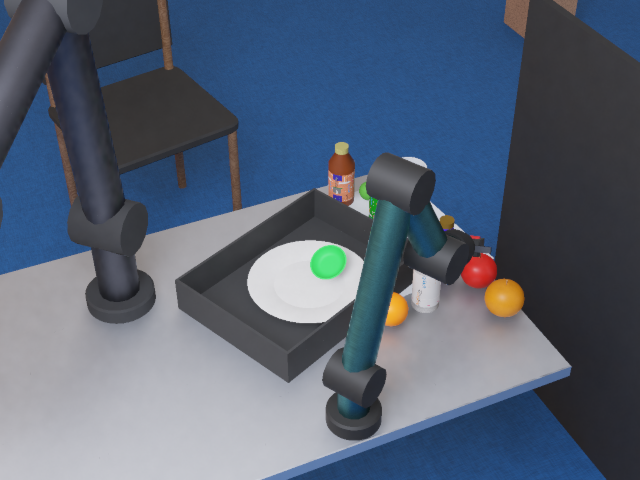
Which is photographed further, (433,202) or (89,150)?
(433,202)

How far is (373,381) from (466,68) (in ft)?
8.582

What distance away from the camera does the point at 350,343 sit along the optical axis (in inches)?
66.25

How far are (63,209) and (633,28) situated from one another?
8.239 ft

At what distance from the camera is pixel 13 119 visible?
1459 millimetres

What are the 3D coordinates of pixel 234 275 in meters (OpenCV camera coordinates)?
(-0.175, 0.073, 2.094)

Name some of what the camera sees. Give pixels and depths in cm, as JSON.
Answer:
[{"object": "plate", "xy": [297, 285], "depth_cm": 206.3}, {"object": "bottle", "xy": [341, 174], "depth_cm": 221.7}]

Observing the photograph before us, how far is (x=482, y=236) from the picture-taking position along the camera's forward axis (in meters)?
3.272

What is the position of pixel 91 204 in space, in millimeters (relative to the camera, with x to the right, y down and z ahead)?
(-409, -64, 1832)

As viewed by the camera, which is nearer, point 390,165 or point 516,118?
point 390,165

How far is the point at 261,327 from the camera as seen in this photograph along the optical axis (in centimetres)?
197.6

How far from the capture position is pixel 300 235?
7.194 ft

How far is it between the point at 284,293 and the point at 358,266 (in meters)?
0.166

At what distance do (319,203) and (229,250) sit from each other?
255 mm

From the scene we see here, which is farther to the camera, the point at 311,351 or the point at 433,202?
the point at 433,202

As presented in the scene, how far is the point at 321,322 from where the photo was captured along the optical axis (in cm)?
198.5

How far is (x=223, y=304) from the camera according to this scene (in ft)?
6.649

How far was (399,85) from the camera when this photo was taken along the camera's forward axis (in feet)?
13.112
